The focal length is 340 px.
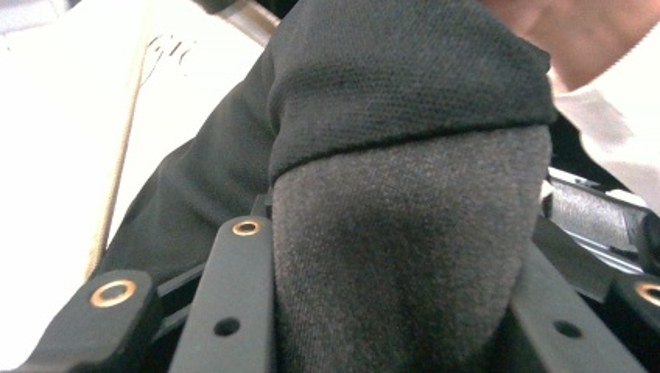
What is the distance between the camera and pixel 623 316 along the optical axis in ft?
0.198

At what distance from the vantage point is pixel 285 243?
6.5 centimetres

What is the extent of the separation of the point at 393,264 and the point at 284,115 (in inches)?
1.41

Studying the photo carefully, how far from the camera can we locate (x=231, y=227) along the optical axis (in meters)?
0.084

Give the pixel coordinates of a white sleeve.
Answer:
(615, 123)

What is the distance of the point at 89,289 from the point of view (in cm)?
6.1

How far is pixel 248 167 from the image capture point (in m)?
0.165

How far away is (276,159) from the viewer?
68 millimetres

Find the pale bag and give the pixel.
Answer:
(167, 50)

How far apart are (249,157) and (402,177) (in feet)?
0.396

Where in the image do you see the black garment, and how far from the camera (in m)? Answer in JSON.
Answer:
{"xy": [405, 233], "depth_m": 0.056}

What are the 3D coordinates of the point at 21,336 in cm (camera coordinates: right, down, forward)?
(-18.2, 8.8, 19.9)

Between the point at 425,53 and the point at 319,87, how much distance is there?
19 mm

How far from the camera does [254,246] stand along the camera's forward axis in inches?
2.96

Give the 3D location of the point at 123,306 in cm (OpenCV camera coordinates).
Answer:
(-3.5, 2.0, 5.6)

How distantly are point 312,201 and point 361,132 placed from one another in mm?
15

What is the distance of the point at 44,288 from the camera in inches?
8.64
